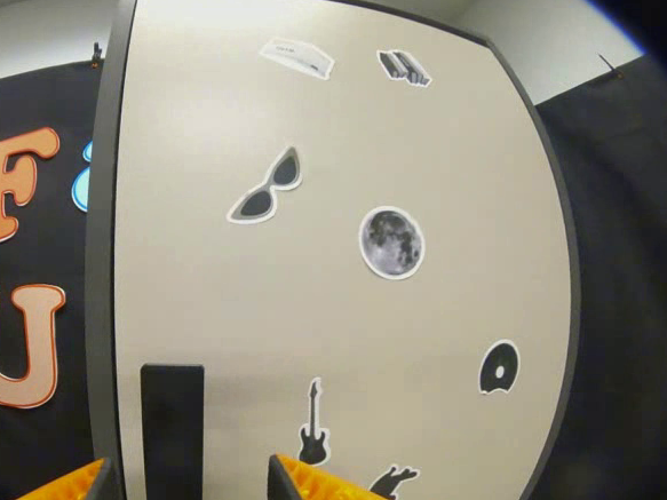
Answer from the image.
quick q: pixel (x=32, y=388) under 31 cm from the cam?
No.
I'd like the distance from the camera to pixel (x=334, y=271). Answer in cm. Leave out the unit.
21.7
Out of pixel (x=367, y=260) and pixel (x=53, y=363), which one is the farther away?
pixel (x=53, y=363)
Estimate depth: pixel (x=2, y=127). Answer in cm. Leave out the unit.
63.1
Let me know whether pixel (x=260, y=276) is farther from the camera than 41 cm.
No.
